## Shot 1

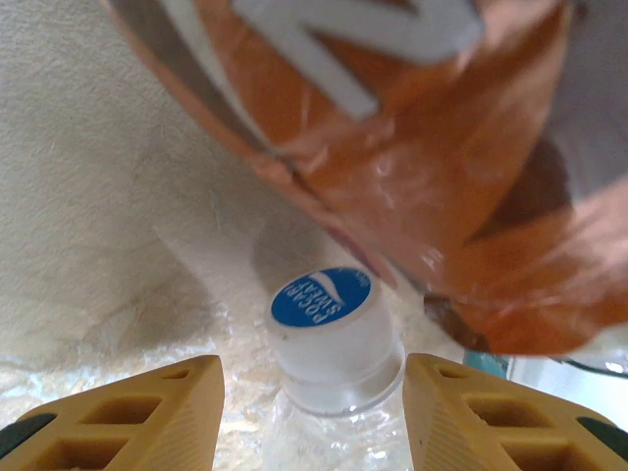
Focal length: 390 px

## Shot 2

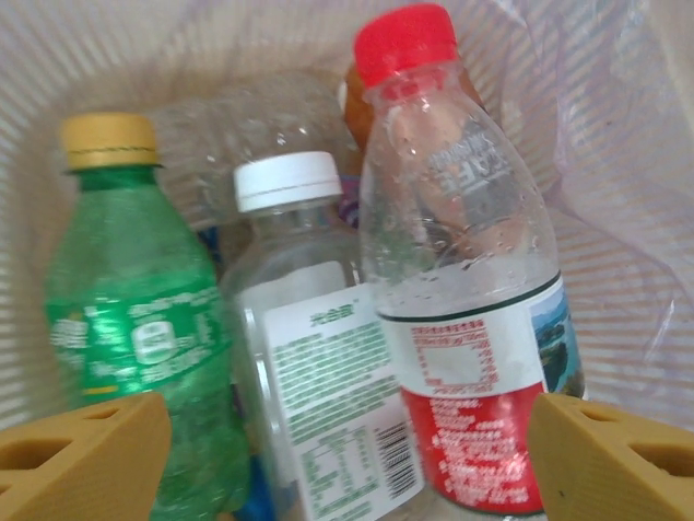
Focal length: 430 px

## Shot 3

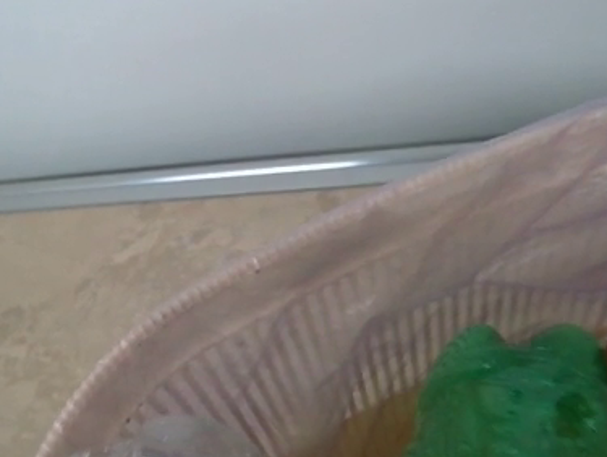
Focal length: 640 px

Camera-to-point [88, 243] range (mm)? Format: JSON {"answer_mm": 589}
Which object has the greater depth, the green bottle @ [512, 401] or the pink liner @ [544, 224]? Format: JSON {"answer": "pink liner"}
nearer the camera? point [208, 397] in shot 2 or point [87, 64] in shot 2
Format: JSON {"answer": "point [208, 397] in shot 2"}
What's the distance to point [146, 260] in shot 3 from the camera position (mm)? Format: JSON {"answer_mm": 566}
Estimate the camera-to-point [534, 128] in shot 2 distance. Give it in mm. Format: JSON {"answer_mm": 190}
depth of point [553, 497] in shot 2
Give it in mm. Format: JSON {"answer_mm": 84}
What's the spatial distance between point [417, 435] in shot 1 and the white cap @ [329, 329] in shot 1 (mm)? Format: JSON {"answer_mm": 32}
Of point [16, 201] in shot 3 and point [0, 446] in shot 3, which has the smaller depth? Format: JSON {"answer": "point [0, 446] in shot 3"}
